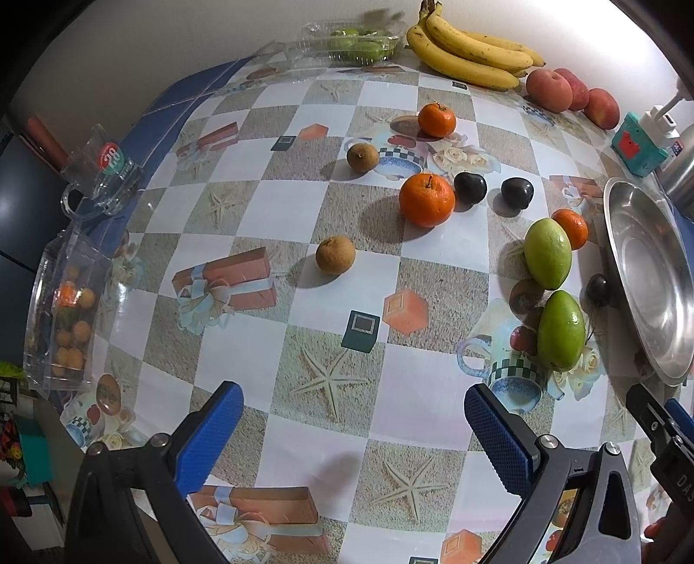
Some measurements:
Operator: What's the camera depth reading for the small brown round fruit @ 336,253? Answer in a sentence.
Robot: The depth of the small brown round fruit @ 336,253 is 16.5 cm.
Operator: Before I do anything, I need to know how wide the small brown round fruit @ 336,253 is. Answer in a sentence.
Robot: Side to side, the width of the small brown round fruit @ 336,253 is about 2.7 cm.
